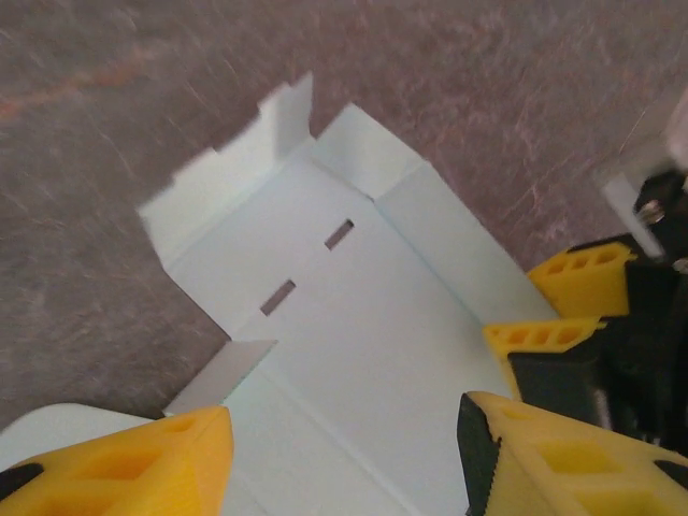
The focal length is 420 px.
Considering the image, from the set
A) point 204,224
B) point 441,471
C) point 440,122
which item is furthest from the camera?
point 440,122

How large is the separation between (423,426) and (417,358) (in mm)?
33

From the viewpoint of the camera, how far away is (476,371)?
0.761ft

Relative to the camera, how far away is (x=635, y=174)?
12.1cm

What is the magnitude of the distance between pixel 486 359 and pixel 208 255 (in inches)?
6.29

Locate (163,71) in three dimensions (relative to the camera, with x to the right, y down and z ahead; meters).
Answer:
(-0.081, -0.087, 0.194)

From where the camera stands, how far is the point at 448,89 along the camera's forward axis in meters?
0.267

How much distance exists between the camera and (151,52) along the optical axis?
194mm

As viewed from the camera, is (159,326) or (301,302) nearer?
(159,326)

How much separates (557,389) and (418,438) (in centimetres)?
7.6

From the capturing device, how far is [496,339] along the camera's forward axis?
0.197 m

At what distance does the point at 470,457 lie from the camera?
0.083 meters

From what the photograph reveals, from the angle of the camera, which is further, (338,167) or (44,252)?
(338,167)

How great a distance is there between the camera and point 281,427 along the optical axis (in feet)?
0.602

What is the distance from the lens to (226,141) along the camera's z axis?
7.87 inches

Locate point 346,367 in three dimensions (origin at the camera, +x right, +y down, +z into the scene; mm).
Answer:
(4, 52, 202)

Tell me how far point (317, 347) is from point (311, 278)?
1.28 inches

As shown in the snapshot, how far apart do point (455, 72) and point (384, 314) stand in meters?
0.169

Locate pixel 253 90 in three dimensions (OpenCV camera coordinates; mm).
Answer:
(-43, -84, 211)

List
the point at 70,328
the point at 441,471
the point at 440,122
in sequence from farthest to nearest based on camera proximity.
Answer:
1. the point at 440,122
2. the point at 441,471
3. the point at 70,328

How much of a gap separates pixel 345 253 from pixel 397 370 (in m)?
0.064

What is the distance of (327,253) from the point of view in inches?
8.24

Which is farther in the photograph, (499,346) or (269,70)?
(269,70)
